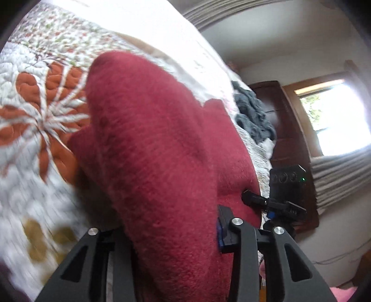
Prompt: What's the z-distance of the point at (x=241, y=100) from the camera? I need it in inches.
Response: 35.6

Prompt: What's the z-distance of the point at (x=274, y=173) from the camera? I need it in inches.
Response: 10.7

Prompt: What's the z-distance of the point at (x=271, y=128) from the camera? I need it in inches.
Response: 44.2

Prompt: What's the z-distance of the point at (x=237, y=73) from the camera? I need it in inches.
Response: 66.6

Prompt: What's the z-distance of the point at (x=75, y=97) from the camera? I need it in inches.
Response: 4.7

